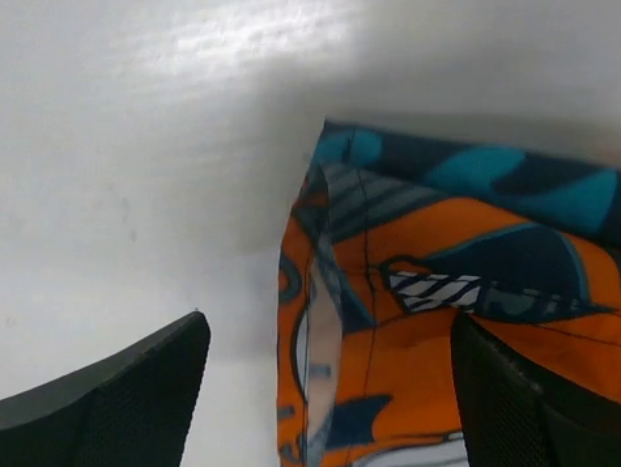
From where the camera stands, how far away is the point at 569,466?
6.6 centimetres

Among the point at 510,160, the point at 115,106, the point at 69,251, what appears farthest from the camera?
the point at 69,251

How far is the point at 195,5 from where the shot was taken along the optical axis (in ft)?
0.46

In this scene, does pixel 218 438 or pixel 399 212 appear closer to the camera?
pixel 399 212

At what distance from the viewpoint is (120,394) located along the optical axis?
9.5 centimetres

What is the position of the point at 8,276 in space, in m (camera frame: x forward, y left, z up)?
(0.186, 0.106, -0.015)

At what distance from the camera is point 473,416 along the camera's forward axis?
11.7 cm

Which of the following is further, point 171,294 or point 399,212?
point 171,294

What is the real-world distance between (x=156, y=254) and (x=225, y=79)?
63 millimetres

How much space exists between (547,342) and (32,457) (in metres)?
0.12

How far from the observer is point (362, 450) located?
16.5 centimetres

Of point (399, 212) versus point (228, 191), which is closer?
point (399, 212)

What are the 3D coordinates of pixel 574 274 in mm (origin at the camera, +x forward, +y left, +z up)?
(130, -70, -11)

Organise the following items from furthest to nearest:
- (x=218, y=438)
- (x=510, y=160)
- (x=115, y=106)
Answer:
(x=218, y=438)
(x=115, y=106)
(x=510, y=160)

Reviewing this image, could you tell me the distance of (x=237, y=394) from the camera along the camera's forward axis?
19.4cm

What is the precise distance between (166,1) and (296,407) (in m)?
0.13

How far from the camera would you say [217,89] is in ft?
0.48

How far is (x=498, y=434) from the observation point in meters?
0.10

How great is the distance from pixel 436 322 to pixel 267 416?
88 millimetres

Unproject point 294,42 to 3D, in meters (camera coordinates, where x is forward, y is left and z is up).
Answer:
(0.139, 0.004, 0.050)

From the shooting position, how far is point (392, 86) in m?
0.14

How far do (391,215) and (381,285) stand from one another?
2.0 cm

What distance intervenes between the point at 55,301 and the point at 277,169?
0.322ft
